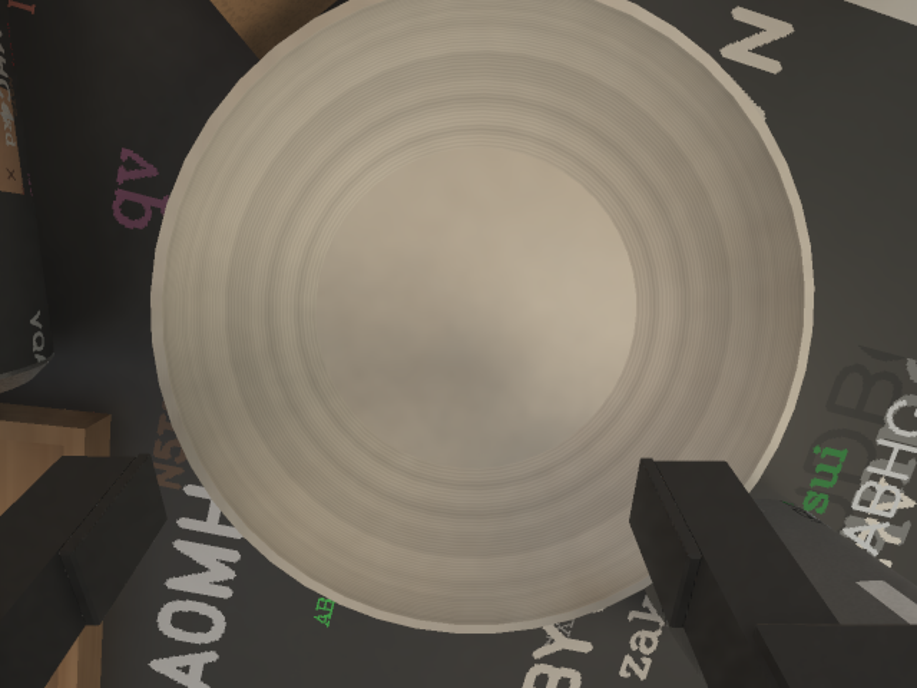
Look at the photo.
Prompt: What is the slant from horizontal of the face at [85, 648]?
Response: 89 deg

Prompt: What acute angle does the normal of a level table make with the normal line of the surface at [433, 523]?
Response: 44 deg

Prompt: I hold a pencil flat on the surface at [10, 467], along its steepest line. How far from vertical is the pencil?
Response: 90 deg

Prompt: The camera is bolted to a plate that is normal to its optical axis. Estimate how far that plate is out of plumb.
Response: 79 deg

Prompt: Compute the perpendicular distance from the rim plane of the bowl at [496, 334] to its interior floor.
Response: 3.4cm

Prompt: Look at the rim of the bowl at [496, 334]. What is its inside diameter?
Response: 14.5cm

